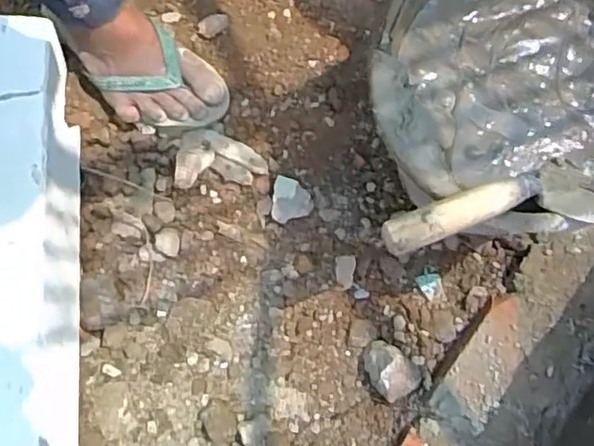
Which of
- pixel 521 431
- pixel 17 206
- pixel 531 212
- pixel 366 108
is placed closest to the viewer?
pixel 531 212

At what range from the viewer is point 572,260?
26.79 inches

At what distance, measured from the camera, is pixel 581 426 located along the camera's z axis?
2.033 ft

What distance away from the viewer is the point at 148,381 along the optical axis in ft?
2.195

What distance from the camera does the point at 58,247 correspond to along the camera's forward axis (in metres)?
0.599

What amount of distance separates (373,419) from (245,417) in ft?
0.479

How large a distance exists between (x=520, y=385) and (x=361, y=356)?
0.178 metres

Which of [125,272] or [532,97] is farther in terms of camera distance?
[125,272]

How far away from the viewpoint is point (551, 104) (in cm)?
59.9

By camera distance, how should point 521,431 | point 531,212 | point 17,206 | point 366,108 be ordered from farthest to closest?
point 366,108 → point 521,431 → point 17,206 → point 531,212

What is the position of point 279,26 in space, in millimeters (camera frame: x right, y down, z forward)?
(-23, -254, 770)

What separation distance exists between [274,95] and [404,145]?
279 millimetres

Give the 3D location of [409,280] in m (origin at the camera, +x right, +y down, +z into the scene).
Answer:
(0.136, 0.070, 0.722)

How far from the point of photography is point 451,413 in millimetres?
651

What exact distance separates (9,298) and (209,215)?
243mm

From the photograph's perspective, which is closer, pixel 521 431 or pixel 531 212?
pixel 531 212

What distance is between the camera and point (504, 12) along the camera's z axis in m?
0.611

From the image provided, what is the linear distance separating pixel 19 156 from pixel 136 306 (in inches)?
8.29

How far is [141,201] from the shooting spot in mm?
715

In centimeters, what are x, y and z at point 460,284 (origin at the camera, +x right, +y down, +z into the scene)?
(19.4, 7.3, 70.8)

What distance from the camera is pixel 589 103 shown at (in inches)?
23.71

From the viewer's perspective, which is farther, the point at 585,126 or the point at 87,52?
the point at 87,52

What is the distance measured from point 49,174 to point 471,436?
1.720ft
